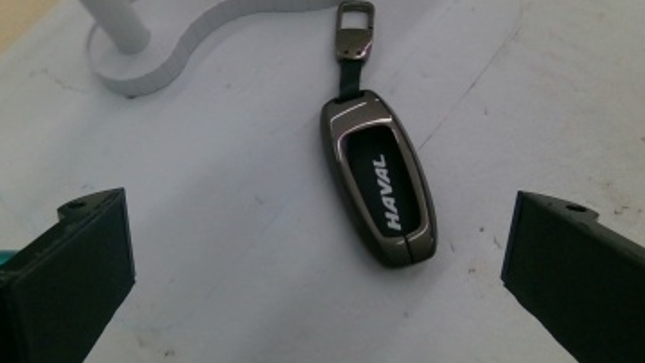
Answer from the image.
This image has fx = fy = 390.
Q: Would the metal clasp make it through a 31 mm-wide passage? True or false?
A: True.
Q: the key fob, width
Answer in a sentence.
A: The span of the key fob from edge to edge is 38 mm.
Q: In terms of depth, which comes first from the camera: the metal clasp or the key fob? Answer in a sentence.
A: The nearer to the camera, of the metal clasp and the key fob, is the key fob.
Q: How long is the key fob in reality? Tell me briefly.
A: The estimated length of the key fob is 82 mm.
